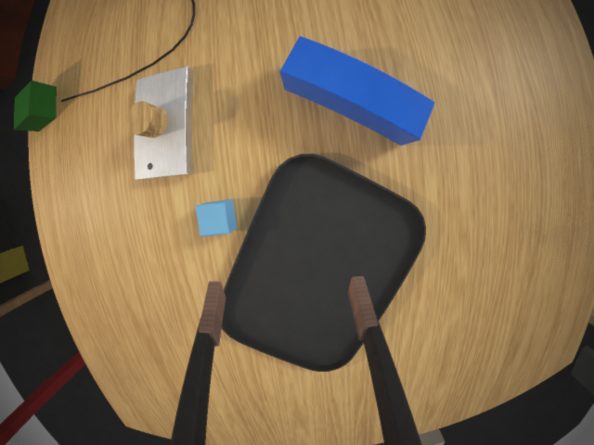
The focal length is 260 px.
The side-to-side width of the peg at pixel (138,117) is 1.3 inches.
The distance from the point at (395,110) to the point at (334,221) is 4.6 inches.
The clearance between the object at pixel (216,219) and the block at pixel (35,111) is 11.4 inches.
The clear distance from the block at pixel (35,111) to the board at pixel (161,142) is 6.9 inches.
